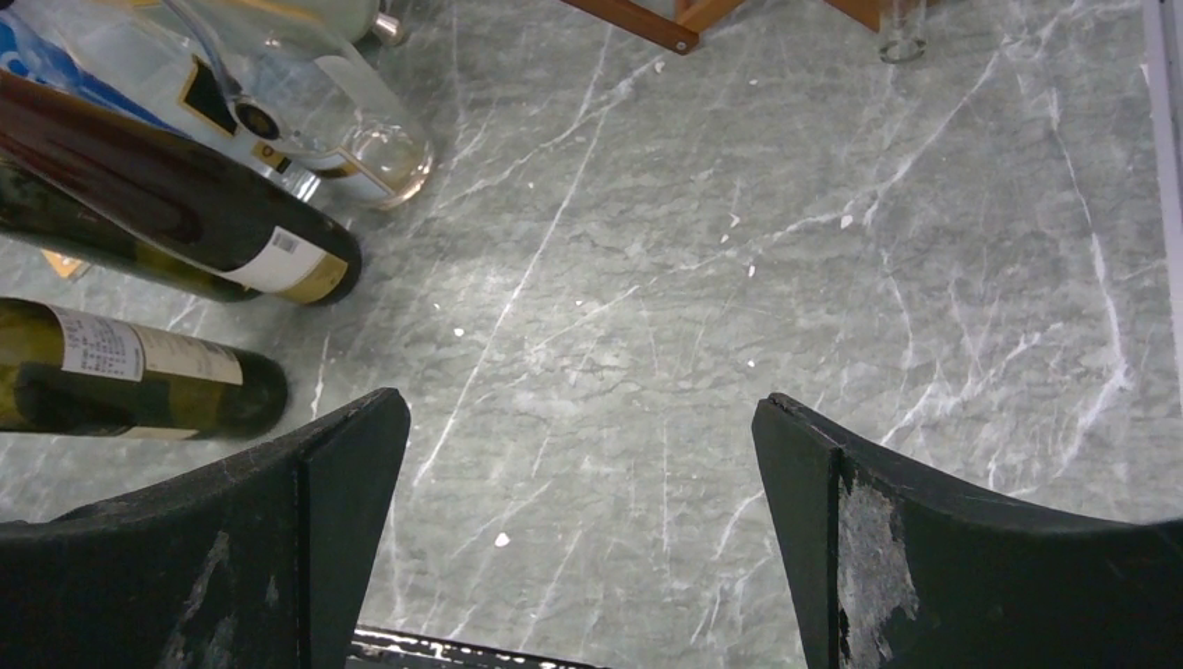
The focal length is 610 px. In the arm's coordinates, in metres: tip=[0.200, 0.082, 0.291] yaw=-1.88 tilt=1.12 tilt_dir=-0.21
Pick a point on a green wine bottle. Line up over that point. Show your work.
Green wine bottle: pixel (46, 219)
Spot straight below the gripper: (678, 452)
Gap right in the image ~ -0.361 m
Gap up in the image ~ 0.134 m
Image right, in the arm's axes = (cos(yaw), sin(yaw)) = (cos(-1.88), sin(-1.88)) = (-0.304, -0.953)
Image up, in the arm's axes = (-sin(yaw), cos(yaw)) = (0.953, -0.304)
Move = gap right * image right + gap up * image up = -0.361 * (-0.304, -0.953) + 0.134 * (0.953, -0.304) = (0.237, 0.303) m
Goal = tip + move = (0.200, 0.082) + (0.237, 0.303) = (0.437, 0.385) m
Length of the move = sqrt(0.237**2 + 0.303**2) = 0.385 m
Lined up already (within 0.02 m)? 0.385 >= 0.02, so no
